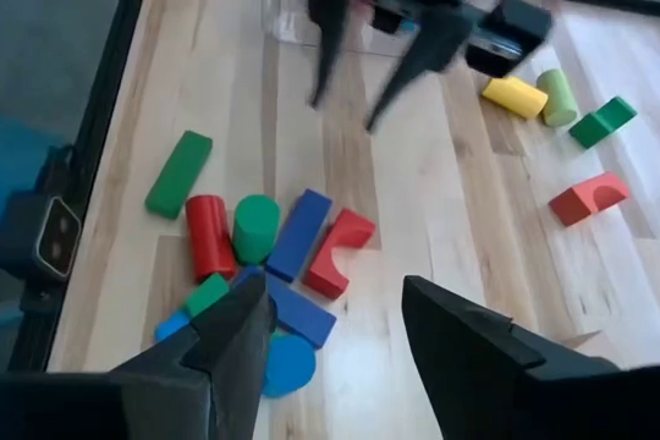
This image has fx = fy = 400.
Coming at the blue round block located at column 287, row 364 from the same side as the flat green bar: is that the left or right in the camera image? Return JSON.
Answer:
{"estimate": "left"}
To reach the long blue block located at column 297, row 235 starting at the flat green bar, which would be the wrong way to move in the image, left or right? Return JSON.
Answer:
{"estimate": "left"}
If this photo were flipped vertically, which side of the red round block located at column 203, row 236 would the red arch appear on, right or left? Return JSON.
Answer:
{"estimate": "right"}
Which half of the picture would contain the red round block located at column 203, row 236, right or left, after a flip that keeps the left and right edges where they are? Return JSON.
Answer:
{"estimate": "left"}
